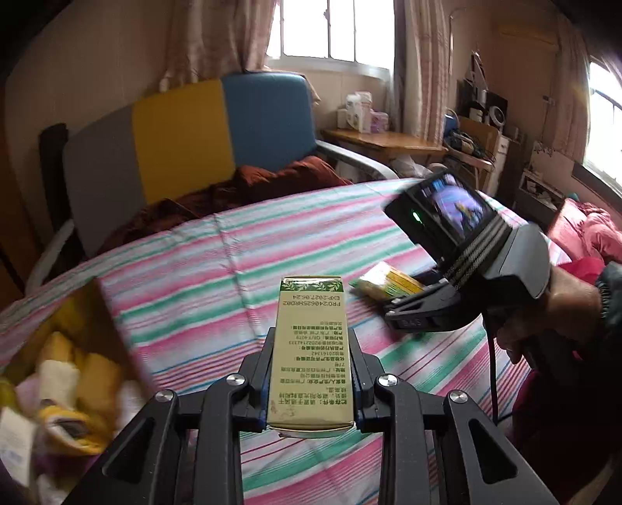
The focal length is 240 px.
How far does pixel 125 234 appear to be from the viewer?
0.52 metres

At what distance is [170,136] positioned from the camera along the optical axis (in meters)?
0.69

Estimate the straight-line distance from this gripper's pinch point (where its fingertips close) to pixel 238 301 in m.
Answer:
0.17

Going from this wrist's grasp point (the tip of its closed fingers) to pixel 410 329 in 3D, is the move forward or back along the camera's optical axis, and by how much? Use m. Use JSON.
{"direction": "forward", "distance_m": 0.054}

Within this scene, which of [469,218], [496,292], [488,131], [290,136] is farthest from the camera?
[488,131]

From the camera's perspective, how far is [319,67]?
1.01m

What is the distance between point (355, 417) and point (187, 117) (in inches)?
39.99

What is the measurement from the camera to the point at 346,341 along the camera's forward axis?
91 millimetres

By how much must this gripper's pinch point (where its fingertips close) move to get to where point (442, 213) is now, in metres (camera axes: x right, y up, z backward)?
(0.090, 0.074, -0.008)

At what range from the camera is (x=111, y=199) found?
67.7cm

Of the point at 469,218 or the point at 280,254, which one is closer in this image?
the point at 469,218

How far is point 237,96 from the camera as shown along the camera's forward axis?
73.8 centimetres

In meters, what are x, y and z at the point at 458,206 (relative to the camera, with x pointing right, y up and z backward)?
(0.108, 0.048, -0.144)

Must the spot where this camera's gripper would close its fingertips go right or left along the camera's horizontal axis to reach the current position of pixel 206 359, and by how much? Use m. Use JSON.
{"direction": "left", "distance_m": 0.103}

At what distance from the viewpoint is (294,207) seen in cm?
45.8

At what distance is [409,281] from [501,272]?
0.524 feet

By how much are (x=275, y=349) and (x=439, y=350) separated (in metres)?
0.21

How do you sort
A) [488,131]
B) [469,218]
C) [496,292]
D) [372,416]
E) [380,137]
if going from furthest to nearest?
1. [488,131]
2. [380,137]
3. [469,218]
4. [496,292]
5. [372,416]

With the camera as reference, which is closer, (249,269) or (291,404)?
(291,404)

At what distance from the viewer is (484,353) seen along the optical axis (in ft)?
0.68

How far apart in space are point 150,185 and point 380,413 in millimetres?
1004

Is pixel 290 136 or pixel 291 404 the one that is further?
pixel 290 136

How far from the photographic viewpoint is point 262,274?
31.2cm

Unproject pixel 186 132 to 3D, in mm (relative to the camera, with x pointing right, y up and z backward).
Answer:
(-471, 534, -714)

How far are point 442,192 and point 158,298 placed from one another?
1.114 ft

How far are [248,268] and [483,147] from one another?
7.056 feet

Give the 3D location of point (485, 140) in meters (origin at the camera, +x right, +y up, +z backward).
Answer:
(1.535, 1.144, -1.415)
